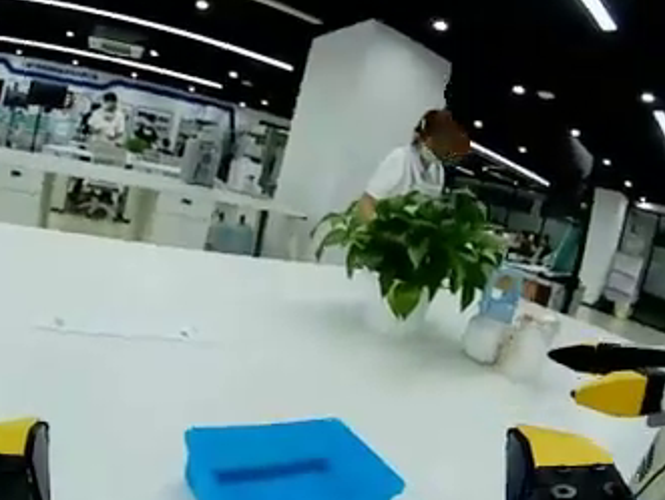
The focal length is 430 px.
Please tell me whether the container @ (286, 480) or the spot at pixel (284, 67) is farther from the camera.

spot at pixel (284, 67)

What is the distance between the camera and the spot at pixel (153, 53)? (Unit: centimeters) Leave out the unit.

496.2

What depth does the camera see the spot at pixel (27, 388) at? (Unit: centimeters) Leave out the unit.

35.1

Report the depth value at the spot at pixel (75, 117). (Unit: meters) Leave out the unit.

4.742

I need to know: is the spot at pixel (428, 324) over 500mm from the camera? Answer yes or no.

yes

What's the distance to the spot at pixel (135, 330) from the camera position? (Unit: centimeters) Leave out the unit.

58.3

